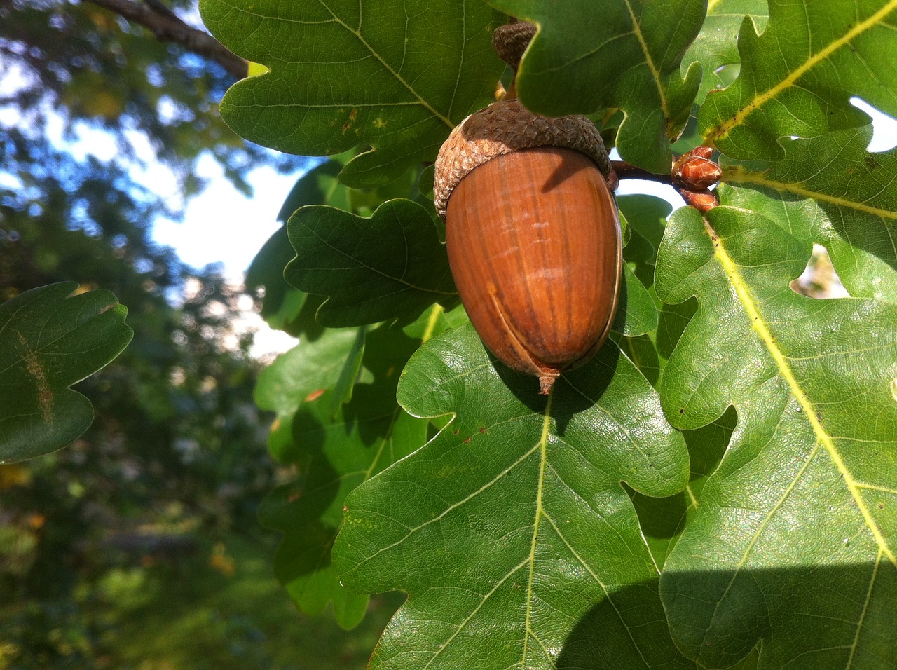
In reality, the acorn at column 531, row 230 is 1.6cm wide.
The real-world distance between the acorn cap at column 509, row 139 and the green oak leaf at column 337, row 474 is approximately 5.4cm.
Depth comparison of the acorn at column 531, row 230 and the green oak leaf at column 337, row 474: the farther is the green oak leaf.
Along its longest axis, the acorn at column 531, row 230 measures 3.4cm.
